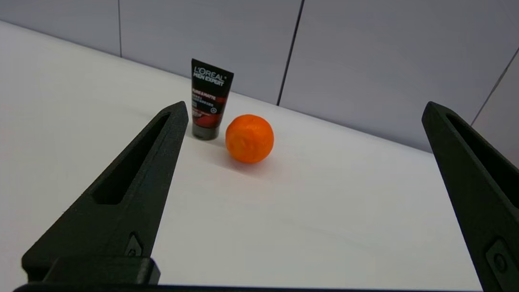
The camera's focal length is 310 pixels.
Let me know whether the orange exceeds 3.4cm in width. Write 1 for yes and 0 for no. 1
